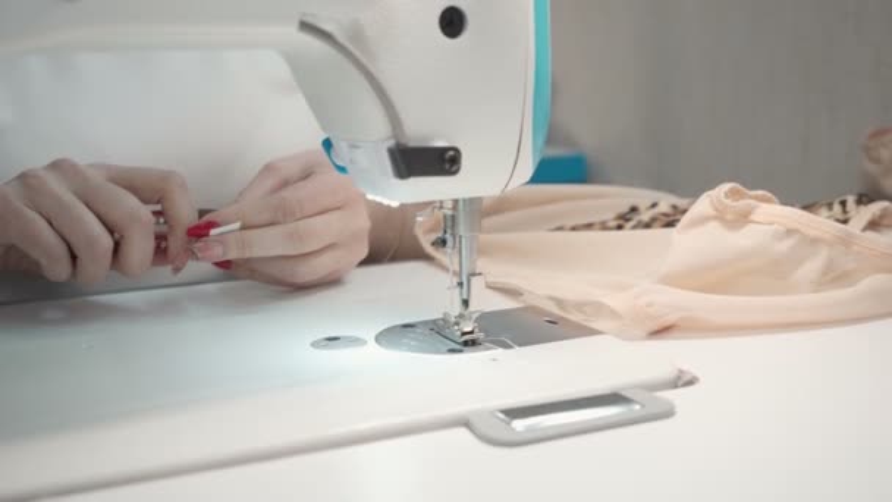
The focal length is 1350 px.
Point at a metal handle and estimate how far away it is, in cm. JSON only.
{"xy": [568, 417], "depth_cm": 63.4}
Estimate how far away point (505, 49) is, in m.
0.69
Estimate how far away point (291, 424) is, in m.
0.63
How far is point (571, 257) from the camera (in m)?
0.91
